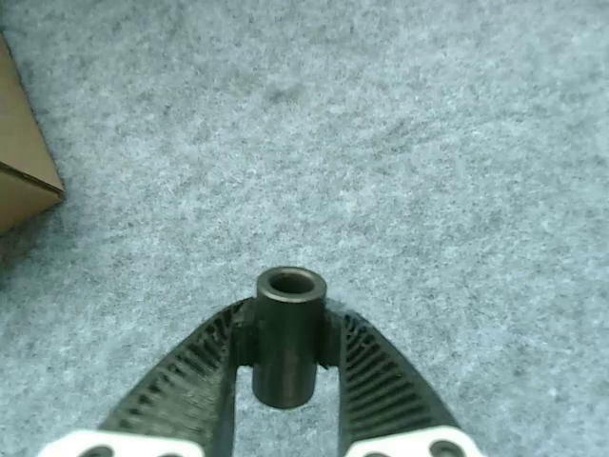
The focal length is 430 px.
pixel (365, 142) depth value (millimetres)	178
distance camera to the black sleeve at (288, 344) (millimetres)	112
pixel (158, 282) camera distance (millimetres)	179
